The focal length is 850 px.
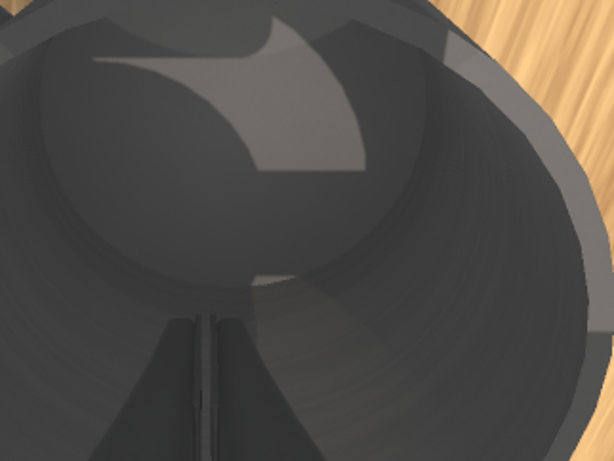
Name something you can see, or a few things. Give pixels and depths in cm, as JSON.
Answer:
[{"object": "mug", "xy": [204, 206], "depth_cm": 19.4}]

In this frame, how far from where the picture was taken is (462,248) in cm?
15.3

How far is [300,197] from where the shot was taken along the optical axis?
0.638 ft

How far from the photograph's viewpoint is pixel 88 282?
176mm

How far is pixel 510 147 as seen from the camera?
0.117m

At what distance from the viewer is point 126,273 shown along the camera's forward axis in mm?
191

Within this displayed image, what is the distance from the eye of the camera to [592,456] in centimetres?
23.7
